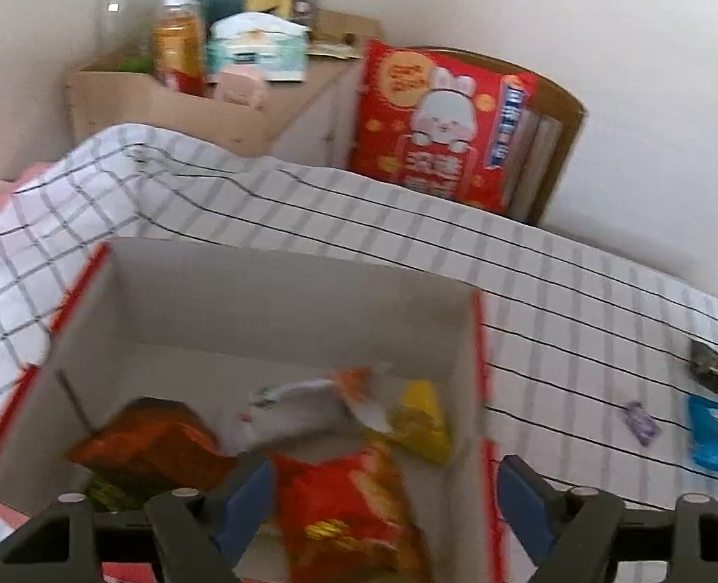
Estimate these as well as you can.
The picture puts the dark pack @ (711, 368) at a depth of 41.9 cm.
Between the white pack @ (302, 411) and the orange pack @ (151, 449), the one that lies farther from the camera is the white pack.
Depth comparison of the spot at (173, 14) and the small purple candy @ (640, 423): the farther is the spot at (173, 14).
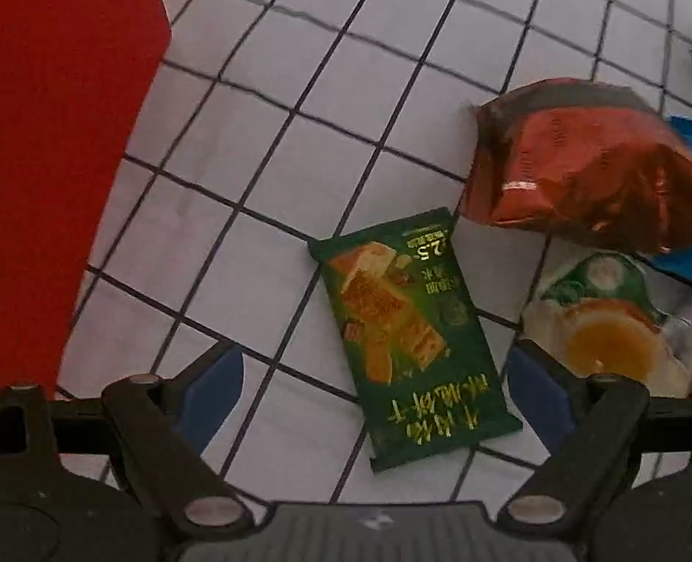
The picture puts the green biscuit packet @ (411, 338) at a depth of 18.3 cm.
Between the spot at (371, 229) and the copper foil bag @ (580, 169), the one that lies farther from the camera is the spot at (371, 229).
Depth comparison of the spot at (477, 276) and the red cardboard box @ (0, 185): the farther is the spot at (477, 276).
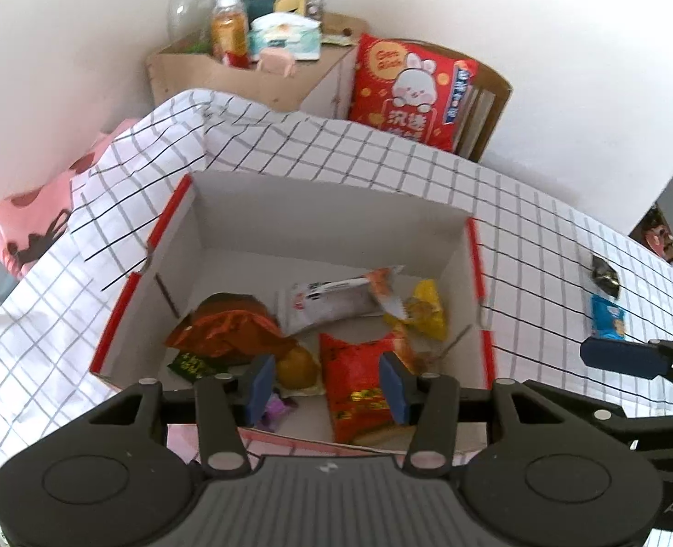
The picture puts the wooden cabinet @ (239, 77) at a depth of 52.6 cm.
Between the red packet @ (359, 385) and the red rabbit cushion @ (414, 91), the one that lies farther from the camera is the red rabbit cushion.
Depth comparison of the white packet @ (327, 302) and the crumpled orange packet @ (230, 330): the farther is the white packet.
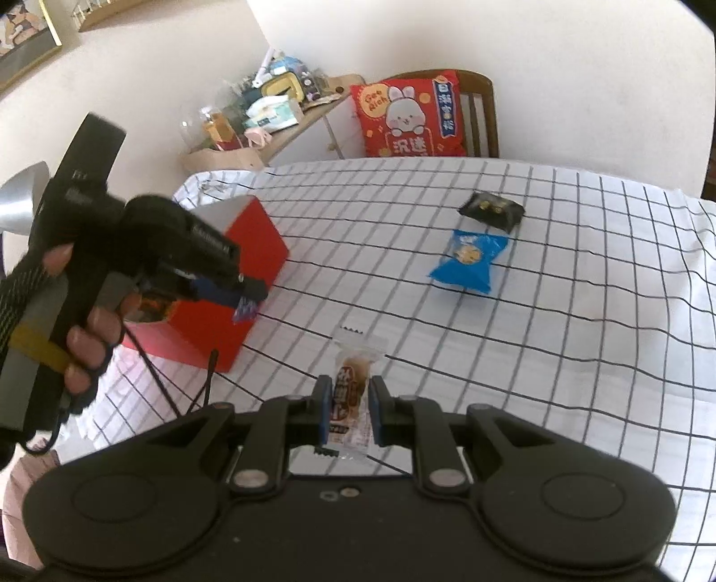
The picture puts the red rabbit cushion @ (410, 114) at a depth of 91.1 cm.
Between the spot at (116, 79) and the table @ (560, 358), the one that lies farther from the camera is the spot at (116, 79).
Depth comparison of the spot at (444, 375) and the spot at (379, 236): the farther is the spot at (379, 236).
